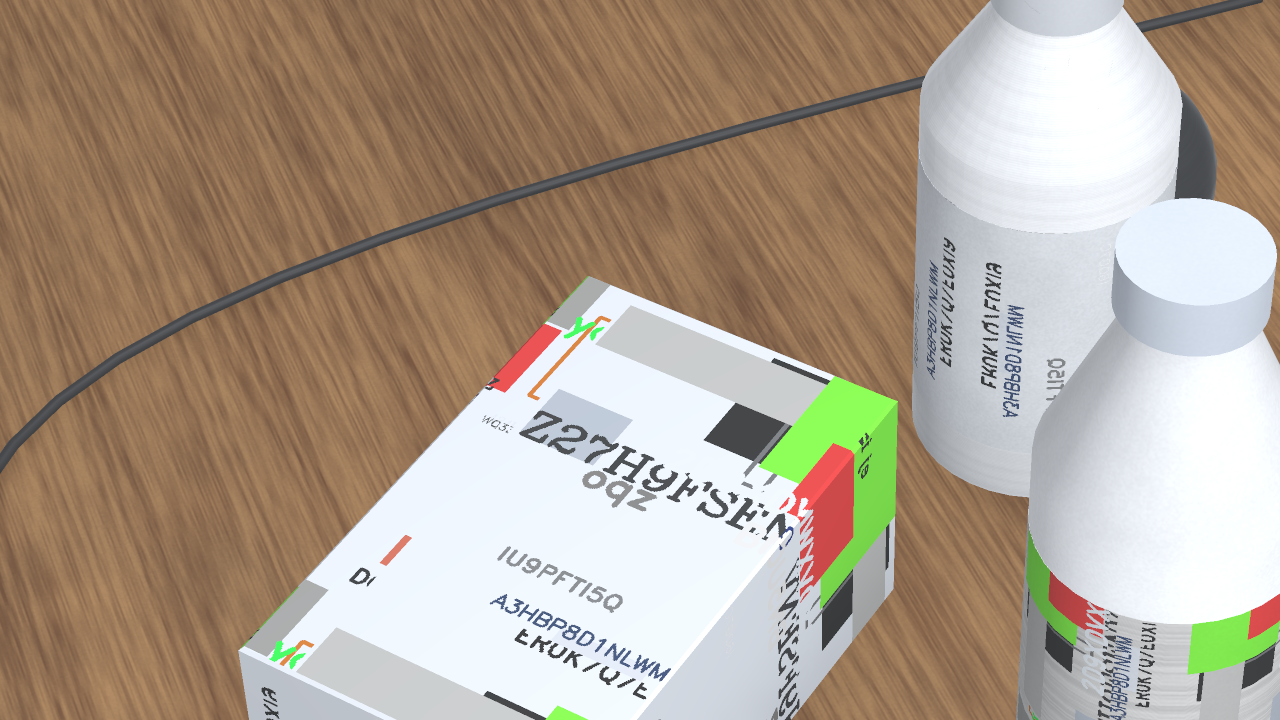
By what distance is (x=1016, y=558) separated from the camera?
2.921ft

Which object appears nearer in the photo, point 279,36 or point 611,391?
point 611,391

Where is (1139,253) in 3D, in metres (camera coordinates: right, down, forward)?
(0.093, -0.020, 0.701)

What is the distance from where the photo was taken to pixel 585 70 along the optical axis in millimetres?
1028

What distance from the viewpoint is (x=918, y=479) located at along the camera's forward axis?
0.910m

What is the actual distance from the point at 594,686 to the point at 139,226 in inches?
10.25

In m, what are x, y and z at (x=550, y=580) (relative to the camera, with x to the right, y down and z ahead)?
(-0.019, 0.047, 0.803)

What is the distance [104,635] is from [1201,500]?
0.289m

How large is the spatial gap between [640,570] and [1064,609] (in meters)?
0.104

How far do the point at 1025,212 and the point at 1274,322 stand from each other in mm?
129

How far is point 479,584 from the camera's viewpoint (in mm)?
803

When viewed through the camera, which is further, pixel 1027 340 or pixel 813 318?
pixel 813 318

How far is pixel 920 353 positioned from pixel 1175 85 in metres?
0.093

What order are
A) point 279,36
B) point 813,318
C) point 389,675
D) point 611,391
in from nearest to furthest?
point 389,675, point 611,391, point 813,318, point 279,36

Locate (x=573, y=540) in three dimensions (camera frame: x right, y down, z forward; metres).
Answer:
(-0.014, 0.039, 0.812)

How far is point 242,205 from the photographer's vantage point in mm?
991

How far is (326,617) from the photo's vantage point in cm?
79.8

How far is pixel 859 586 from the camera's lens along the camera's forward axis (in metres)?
0.863

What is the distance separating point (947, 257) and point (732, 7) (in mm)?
199

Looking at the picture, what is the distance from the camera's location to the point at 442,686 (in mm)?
782

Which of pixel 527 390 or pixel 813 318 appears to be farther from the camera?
pixel 813 318

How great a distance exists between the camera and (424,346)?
95.0 centimetres

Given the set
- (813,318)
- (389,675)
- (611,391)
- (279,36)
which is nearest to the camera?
(389,675)
